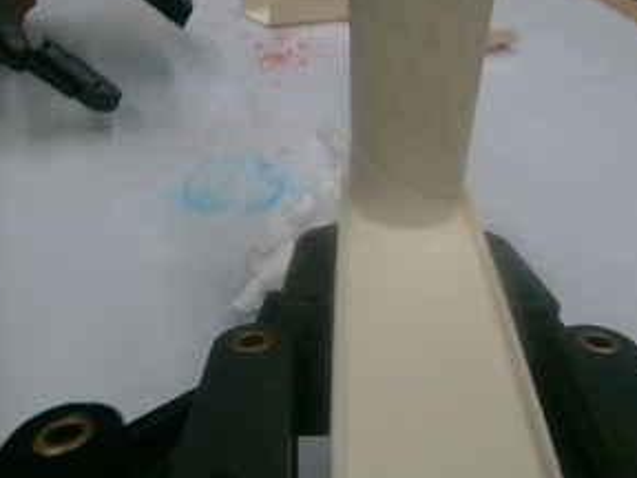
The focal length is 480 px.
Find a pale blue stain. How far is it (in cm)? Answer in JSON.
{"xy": [235, 184], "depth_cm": 24.0}
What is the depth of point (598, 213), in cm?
25.1
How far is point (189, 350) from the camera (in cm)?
17.9
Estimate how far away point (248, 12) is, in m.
0.36
